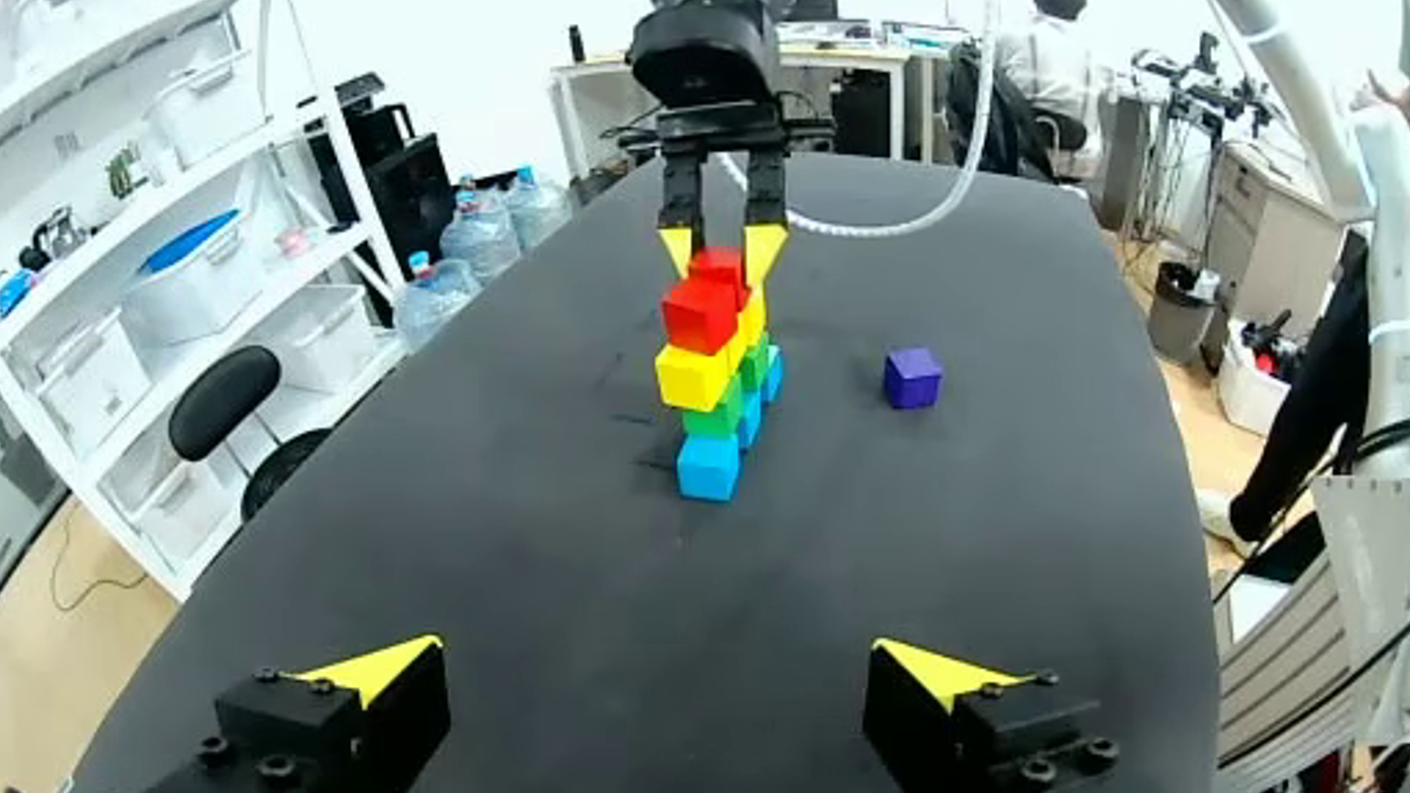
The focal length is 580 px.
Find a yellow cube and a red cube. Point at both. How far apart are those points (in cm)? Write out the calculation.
Yellow cube: at (692, 379), depth ≈ 31.4 cm
Red cube: at (698, 310), depth ≈ 30.1 cm
Offset in the image plane ≈ 3.5 cm
Depth offset = 31.4 - 30.1 = 1.3 cm
Straight-line distance = sqrt(offset in the image plane^2 + depth offset^2) = sqrt(3.5^2 + 1.3^2) = 3.7 cm
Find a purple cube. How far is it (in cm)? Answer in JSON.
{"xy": [913, 374], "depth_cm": 36.8}
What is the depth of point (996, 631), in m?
0.257
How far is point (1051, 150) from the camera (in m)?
1.375
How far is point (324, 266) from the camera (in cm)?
141.5
